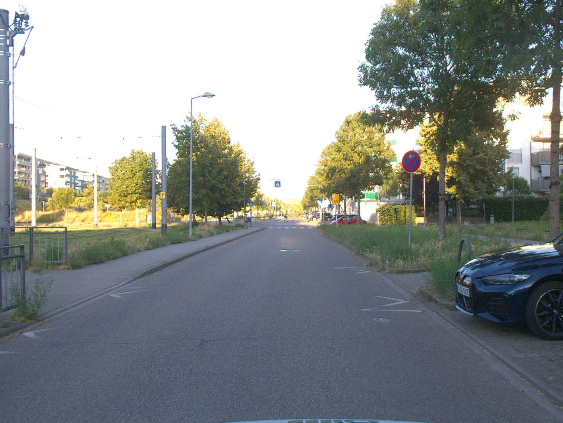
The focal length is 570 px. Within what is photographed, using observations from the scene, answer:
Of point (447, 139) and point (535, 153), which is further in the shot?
point (535, 153)

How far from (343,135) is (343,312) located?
33.3 m

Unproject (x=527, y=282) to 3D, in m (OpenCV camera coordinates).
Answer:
(2.90, 0.80, 6.59)

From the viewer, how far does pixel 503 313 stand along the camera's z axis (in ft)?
22.2

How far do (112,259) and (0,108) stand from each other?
4.99 meters

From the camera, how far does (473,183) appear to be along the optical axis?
42637 mm

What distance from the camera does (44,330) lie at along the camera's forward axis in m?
7.73

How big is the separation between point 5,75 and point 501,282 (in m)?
13.5

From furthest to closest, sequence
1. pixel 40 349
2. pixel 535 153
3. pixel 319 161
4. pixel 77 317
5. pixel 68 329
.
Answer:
pixel 535 153, pixel 319 161, pixel 77 317, pixel 68 329, pixel 40 349

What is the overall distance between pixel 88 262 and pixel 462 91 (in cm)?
1270

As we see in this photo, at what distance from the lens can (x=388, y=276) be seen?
13639 mm

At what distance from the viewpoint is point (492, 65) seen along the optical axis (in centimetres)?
1150

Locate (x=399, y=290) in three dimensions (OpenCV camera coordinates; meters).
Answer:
(2.38, 1.50, 11.32)

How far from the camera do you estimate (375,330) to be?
7426 millimetres

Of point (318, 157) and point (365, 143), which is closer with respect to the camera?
point (365, 143)

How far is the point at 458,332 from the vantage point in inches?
286

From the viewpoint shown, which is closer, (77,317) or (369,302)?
(77,317)

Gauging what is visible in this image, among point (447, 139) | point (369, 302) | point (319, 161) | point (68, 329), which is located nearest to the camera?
point (68, 329)

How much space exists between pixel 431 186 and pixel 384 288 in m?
44.3

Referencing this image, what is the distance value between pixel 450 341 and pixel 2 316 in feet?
20.3

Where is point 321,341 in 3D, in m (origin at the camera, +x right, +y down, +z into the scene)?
(0.47, 1.45, 6.67)

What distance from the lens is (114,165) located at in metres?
72.4

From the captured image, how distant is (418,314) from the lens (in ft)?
28.6
